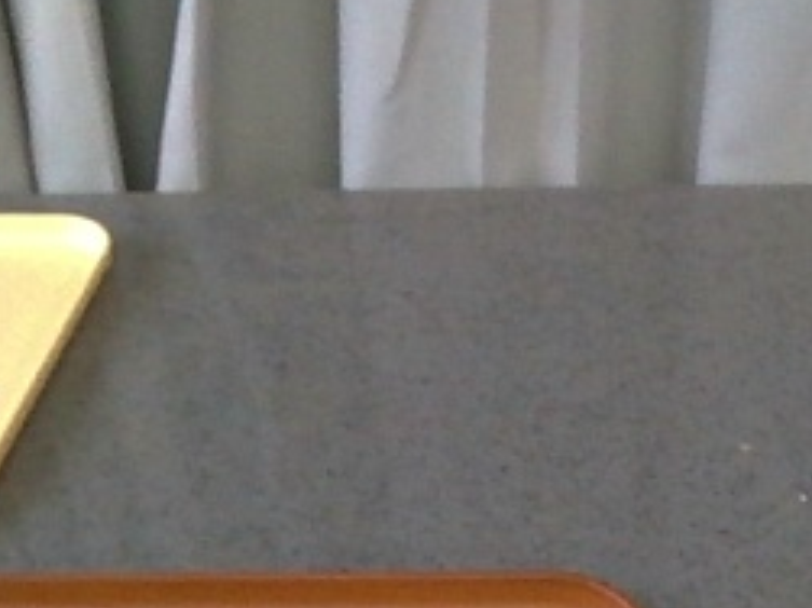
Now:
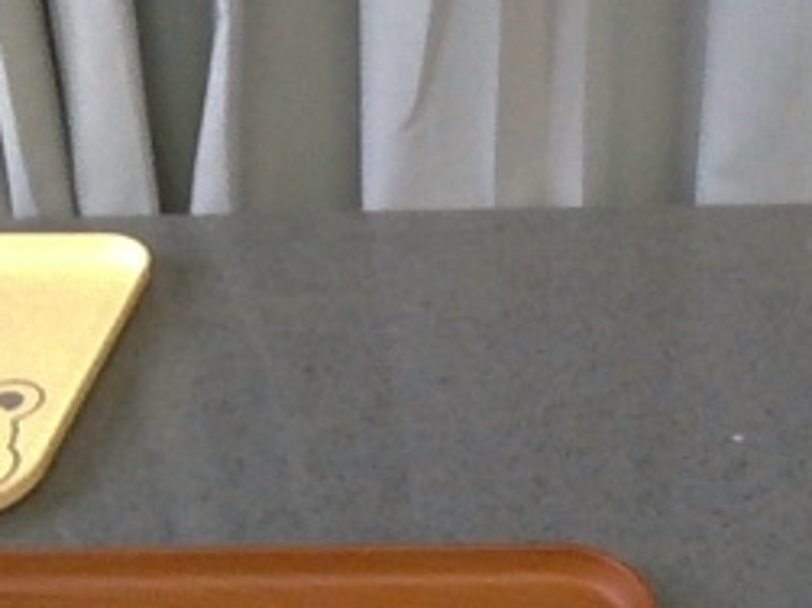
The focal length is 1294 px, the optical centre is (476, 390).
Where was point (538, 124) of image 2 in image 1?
[530, 99]
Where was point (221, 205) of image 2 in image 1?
[190, 182]
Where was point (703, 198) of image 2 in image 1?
[706, 178]
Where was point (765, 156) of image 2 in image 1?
[772, 134]
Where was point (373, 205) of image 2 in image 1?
[353, 183]
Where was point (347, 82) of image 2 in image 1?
[325, 52]
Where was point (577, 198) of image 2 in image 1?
[571, 178]
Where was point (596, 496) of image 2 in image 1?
[592, 513]
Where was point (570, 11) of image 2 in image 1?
out of view
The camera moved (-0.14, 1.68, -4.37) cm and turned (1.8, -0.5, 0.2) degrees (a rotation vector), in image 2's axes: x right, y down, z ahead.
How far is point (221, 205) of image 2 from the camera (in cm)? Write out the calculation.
Match in image 1: (190, 182)
Lens distortion: small
With the camera's turn undone = (190, 182) rotated by (-1.8, 0.5, -0.2) degrees = (202, 225)
Parallax in y = 225 - 205 = 20 px
Pixels from centre = 225 - 390 = -165 px
Depth = (focal length * move down - pixels from centre * move ahead) / parallax = (1294 * 1.68 - (-165) * (-4.37)) / 20 = (2173.92 - 721.05) / 20 = 1452.87 / 20 = 72.6 cm
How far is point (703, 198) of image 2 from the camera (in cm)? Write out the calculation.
Match in image 1: (706, 178)
Lens distortion: small
With the camera's turn undone = (706, 178) rotated by (-1.8, 0.5, -0.2) degrees = (716, 218)
Parallax in y = 218 - 198 = 20 px
Pixels from centre = 218 - 390 = -172 px
Depth = (focal length * move down - pixels from centre * move ahead) / parallax = (1294 * 1.68 - (-172) * (-4.37)) / 20 = (2173.92 - 751.64) / 20 = 1422.28 / 20 = 71.1 cm
